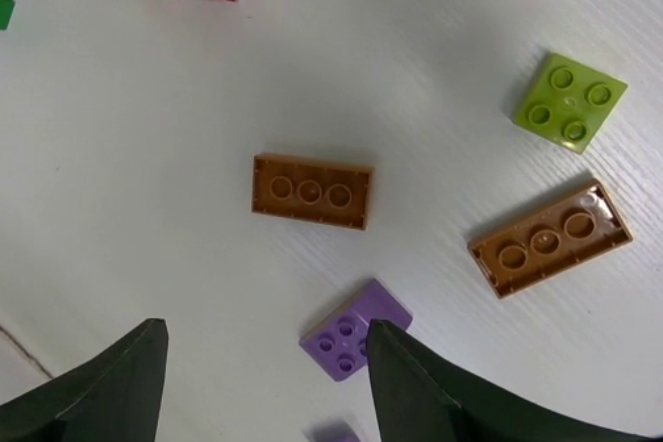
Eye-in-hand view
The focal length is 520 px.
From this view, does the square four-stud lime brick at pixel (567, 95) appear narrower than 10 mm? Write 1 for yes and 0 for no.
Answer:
0
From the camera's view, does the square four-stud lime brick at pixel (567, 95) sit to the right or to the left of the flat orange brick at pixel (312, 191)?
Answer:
Right
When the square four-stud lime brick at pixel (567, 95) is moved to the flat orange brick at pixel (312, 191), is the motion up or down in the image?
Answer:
Down
